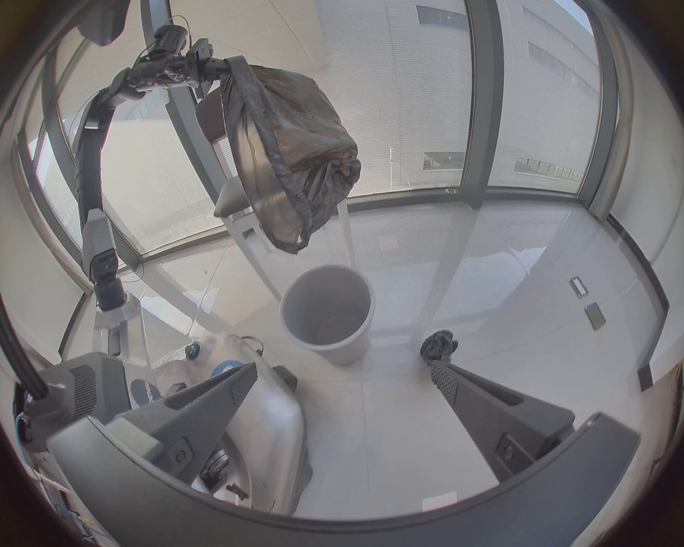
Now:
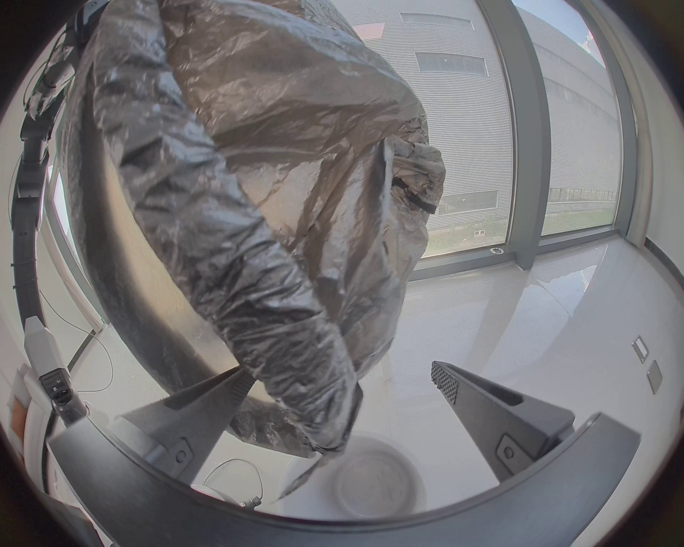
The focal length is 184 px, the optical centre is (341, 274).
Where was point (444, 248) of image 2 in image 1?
[407, 185]
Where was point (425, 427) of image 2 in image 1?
[380, 298]
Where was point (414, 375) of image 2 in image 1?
[373, 267]
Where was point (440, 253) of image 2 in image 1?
[402, 189]
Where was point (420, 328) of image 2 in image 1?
[380, 239]
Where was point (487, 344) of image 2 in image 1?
[430, 251]
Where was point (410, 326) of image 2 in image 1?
[373, 237]
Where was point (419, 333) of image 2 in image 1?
[379, 242]
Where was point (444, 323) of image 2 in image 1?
[399, 236]
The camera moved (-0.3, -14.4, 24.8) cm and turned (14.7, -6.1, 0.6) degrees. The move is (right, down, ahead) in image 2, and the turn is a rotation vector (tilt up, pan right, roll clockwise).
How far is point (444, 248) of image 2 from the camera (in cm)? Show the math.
Match in image 1: (407, 185)
Lens distortion: too large to triangulate
Estimated depth ≈ 82.3 cm
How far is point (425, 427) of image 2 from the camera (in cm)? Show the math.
Match in image 1: (380, 298)
Lens distortion: too large to triangulate
Estimated depth ≈ 36.3 cm
